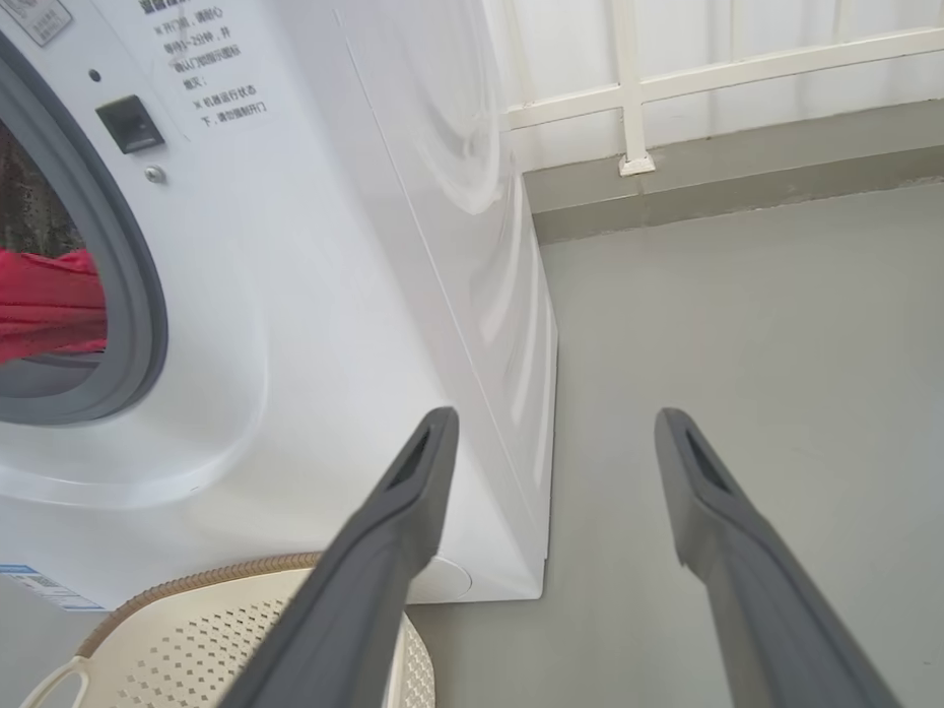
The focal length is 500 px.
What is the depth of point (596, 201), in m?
1.054
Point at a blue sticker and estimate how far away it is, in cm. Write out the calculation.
Pixel: (28, 577)
Opposite edges: (0, 563), (92, 612)
Span in the image = √((92 − 0)² + (612 − 563)²) = 104 px
True span ≈ 11.2 cm
Depth = focal length × true span / span in the image = 500 × 11.2 / 104 = 53.8 cm
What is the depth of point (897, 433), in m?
0.563
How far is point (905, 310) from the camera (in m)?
0.708
